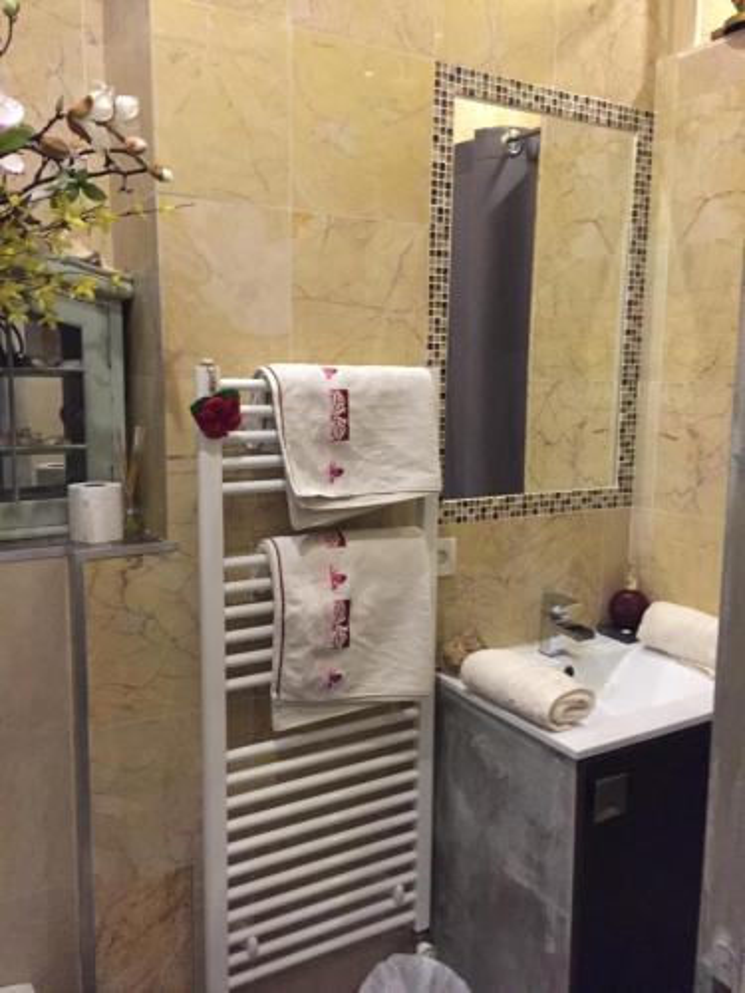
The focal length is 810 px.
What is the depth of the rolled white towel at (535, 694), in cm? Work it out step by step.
Endpoints: (467, 655), (588, 716)
Actual size ≈ 26.4 cm
Apparent size = √((588 − 467)² + (716 − 655)²) = 136 px
Distance = focal length × actual size ÷ apparent size = 810 × 26.4 ÷ 136 = 157.2 cm
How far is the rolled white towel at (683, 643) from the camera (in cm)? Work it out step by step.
Endpoints: (641, 620), (717, 647)
Actual size ≈ 19.2 cm
Apparent size = √((717 − 641)² + (647 − 620)²) = 81 px
Distance = focal length × actual size ÷ apparent size = 810 × 19.2 ÷ 81 = 192.0 cm
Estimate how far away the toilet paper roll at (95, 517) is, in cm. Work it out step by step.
Endpoints: (95, 481), (95, 545)
Actual size ≈ 11.4 cm
Apparent size = 545 − 481 = 64 px
Distance = focal length × actual size ÷ apparent size = 810 × 11.4 ÷ 64 = 144.3 cm
